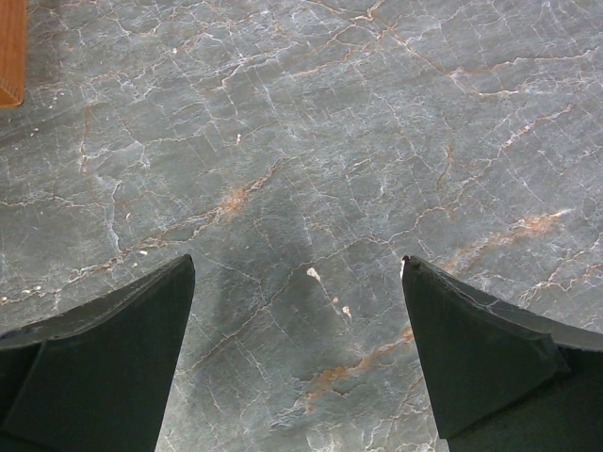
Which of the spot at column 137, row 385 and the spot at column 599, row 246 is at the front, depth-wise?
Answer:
the spot at column 137, row 385
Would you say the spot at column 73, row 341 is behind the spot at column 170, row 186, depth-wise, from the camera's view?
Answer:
no
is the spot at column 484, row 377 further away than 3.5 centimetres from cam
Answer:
yes
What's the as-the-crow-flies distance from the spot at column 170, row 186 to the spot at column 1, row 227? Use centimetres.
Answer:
8.5 centimetres
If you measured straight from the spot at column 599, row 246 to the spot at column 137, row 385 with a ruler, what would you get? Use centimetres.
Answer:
22.9 centimetres
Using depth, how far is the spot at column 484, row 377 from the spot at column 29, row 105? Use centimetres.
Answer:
25.0 centimetres
